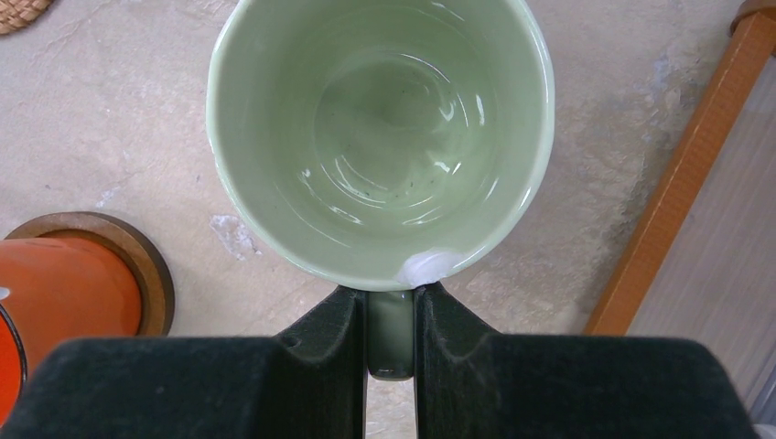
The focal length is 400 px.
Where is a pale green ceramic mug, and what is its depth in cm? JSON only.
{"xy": [381, 98], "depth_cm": 17.5}
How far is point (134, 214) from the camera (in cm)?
24.4
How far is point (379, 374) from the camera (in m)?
0.117
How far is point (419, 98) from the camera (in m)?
0.175
